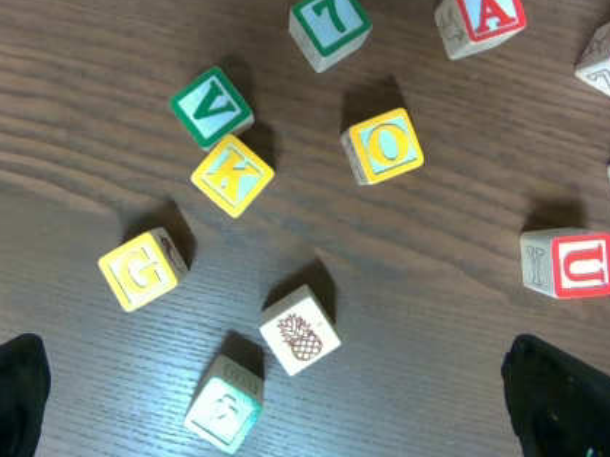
* **the yellow cube at <233, 173> side relative to gripper (left/right):** left
* **end effector lateral offset to the pineapple-faced cube at <299, 331>:** 14 millimetres to the right
* **forward gap from the fingertips along the gripper's axis to the yellow cube at <233, 173>:** 138 millimetres
* **end effector approach distance the pineapple-faced cube at <299, 331>:** 106 millimetres
